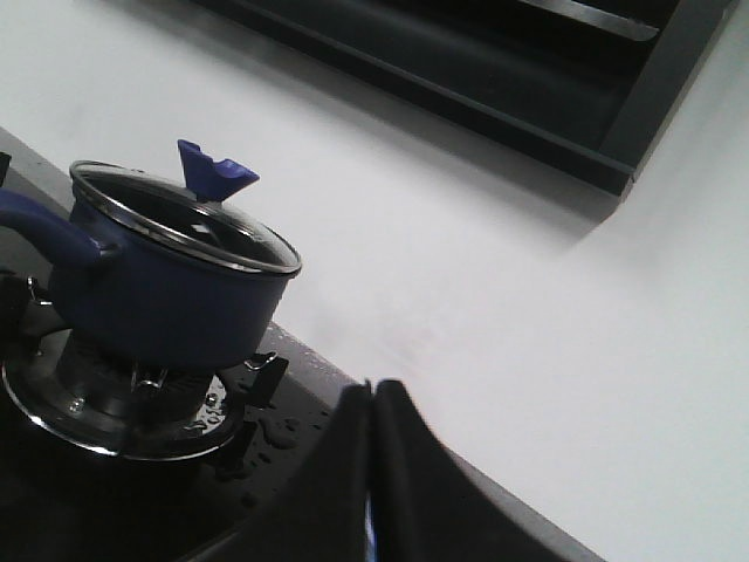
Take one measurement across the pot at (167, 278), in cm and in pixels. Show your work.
Physical size ≈ 16.8 cm
Edge pixels: (111, 166), (215, 367)
Size in the image = √((215 − 111)² + (367 − 166)²) = 226 px
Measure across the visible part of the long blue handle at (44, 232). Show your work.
Physical size ≈ 2.1 cm
Edge pixels: (36, 246), (55, 216)
Size in the image = √((55 − 36)² + (246 − 216)²) = 36 px
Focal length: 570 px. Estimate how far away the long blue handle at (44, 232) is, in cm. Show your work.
Distance = focal length × physical size / size in the image = 570 × 2.1 / 36 = 33.2 cm
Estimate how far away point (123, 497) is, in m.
0.353
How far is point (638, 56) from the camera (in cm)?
50.2
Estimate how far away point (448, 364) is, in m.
0.632
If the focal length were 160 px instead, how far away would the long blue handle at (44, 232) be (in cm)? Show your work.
Distance = focal length × physical size / size in the image = 160 × 2.1 / 36 = 9.3 cm
